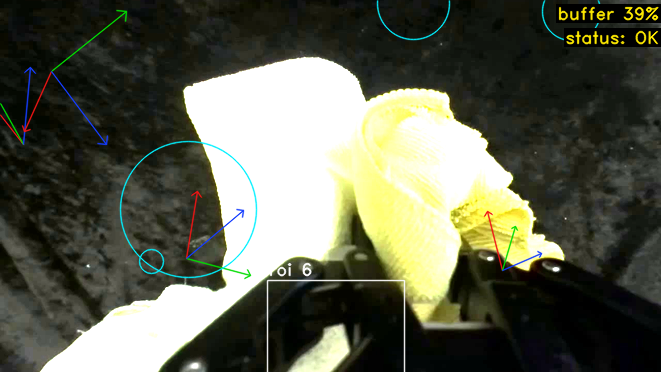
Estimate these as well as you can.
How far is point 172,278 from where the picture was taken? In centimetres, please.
23.8 cm
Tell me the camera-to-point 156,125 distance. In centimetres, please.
23.0 cm
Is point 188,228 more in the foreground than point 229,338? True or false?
false
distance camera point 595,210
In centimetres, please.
21.5 cm
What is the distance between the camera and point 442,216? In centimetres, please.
13.2 cm
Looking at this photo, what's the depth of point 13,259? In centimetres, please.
24.4 cm
